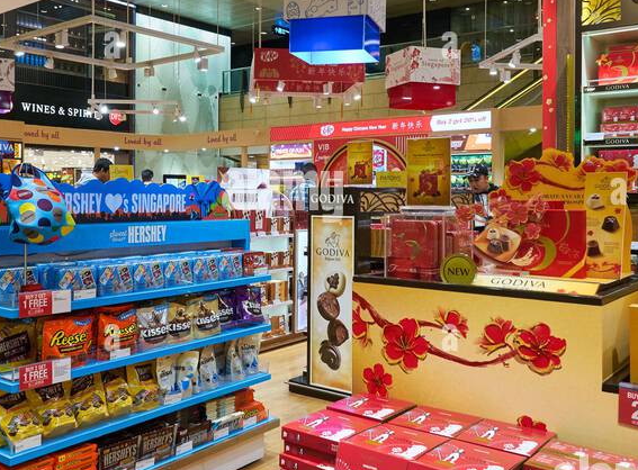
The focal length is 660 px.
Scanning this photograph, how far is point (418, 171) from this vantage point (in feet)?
8.95

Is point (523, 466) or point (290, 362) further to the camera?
point (290, 362)

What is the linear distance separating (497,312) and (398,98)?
21.4 ft

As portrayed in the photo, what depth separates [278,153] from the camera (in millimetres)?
17300

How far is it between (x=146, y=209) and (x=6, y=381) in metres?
1.28

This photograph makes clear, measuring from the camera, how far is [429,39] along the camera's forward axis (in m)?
17.2

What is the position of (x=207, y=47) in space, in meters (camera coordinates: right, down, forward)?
(-2.01, -3.33, 11.74)

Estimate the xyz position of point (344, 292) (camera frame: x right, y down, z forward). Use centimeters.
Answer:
(20, 48, 550)

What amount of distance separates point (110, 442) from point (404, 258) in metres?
2.13

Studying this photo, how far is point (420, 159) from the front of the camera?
2752 mm

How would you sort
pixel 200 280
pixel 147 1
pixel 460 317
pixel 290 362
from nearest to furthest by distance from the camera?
pixel 460 317 < pixel 200 280 < pixel 290 362 < pixel 147 1

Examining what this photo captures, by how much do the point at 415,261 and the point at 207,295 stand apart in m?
2.32

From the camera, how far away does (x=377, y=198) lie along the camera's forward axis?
4314 millimetres

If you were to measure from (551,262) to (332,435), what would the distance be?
100 cm

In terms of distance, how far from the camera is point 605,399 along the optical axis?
1.82 meters

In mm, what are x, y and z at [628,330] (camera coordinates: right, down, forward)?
(926, 288, 2042)

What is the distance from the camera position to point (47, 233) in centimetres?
293

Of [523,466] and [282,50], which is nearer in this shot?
[523,466]

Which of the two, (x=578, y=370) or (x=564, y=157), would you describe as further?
(x=564, y=157)

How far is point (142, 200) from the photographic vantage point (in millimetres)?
3769

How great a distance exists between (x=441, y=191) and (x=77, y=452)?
218cm

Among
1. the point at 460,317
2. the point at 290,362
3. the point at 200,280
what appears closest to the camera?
the point at 460,317

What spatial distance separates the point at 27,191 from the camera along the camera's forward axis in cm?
296
